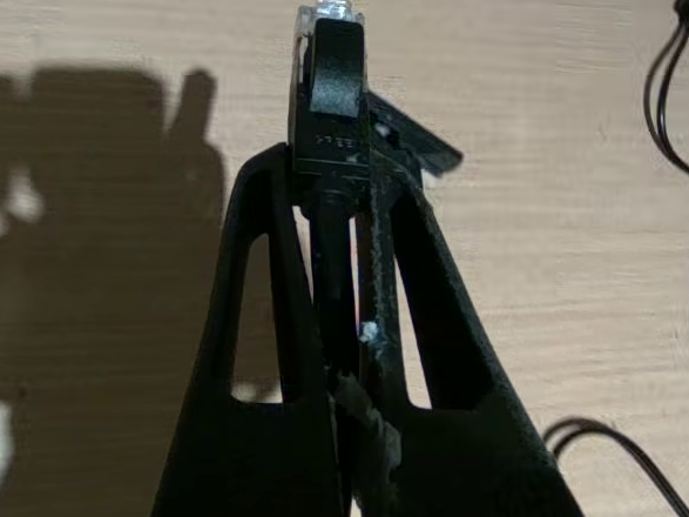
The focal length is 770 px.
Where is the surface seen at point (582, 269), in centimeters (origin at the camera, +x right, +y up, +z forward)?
(9.2, -0.4, 31.3)

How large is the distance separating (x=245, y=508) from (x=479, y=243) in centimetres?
23.7

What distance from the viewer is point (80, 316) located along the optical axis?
251 millimetres

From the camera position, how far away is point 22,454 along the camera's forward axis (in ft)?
0.779

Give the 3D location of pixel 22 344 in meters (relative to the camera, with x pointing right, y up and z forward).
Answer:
(-0.106, -0.029, 0.243)

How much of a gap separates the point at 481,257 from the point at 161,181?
125mm

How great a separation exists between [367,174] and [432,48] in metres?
0.218

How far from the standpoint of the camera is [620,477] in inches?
11.78

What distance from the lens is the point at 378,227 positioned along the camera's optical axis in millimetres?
106

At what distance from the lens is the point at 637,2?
1.157ft

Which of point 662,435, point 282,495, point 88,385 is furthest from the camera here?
point 662,435

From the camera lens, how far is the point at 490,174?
309mm

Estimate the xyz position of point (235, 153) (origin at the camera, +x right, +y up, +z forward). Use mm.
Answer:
(-41, 39, 279)

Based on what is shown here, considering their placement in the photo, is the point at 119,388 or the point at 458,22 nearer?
the point at 119,388

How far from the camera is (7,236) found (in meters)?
0.248

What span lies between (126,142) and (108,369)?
80 millimetres

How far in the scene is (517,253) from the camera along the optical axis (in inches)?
12.03

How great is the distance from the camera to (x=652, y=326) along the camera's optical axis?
1.040ft

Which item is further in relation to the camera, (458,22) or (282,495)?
(458,22)

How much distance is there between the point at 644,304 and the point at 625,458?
0.060 m

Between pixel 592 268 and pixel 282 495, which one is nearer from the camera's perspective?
pixel 282 495

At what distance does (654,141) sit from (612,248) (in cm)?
5.5

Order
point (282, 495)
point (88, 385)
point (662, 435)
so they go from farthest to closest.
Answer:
point (662, 435), point (88, 385), point (282, 495)
